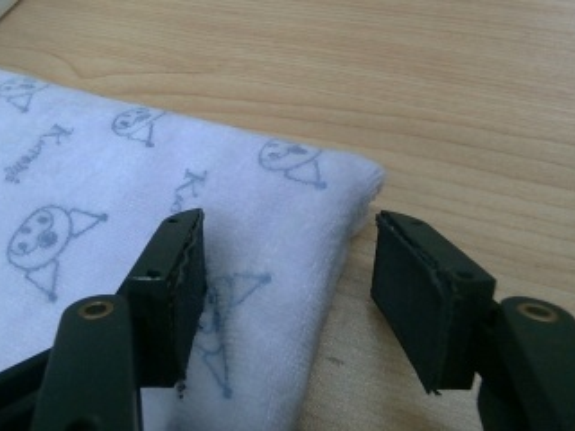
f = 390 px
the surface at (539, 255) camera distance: 11.8 cm
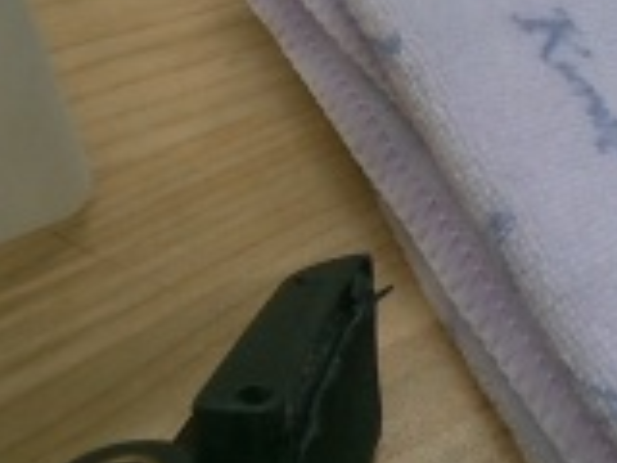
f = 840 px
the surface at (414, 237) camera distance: 11.5 cm
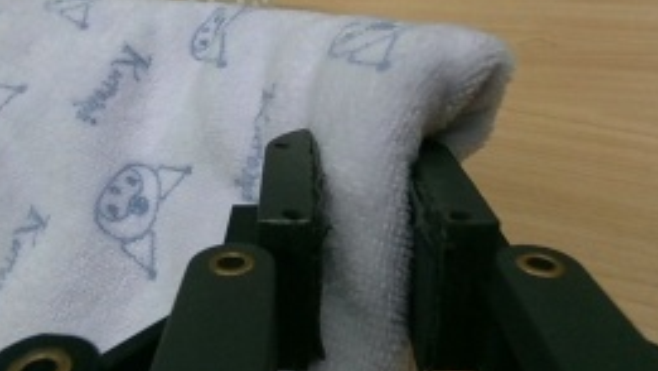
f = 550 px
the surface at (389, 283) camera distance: 8.7 cm
